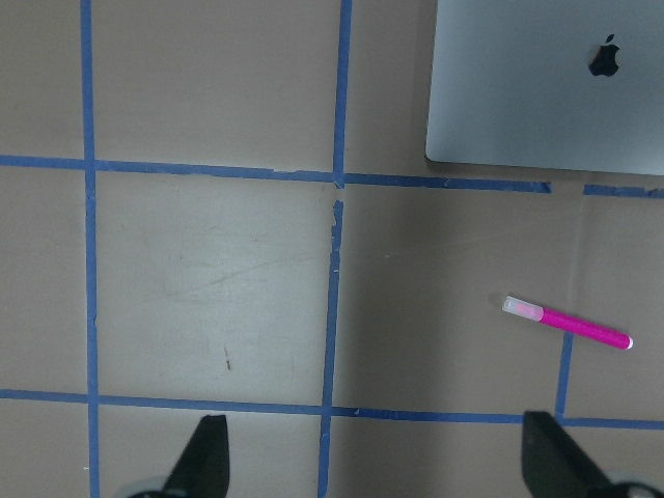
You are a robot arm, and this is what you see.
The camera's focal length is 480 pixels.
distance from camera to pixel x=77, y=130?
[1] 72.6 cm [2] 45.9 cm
2
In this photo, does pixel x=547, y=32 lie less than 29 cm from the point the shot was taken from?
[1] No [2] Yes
1
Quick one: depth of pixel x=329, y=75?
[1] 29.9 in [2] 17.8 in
2
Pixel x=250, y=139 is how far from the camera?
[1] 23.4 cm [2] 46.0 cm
2
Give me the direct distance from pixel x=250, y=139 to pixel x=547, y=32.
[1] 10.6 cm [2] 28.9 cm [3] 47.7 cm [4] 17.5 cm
2
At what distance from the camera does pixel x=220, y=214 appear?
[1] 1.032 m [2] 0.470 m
2
